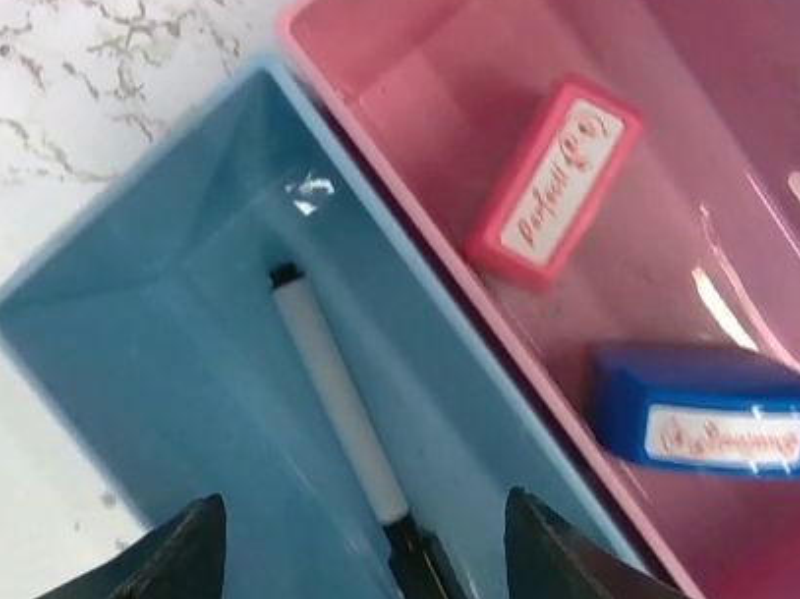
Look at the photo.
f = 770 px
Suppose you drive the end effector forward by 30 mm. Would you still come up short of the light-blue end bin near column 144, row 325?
Yes
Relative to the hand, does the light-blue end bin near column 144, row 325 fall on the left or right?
left
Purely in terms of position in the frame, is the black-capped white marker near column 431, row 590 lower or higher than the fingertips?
Lower
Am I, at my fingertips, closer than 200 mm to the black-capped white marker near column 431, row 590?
Yes
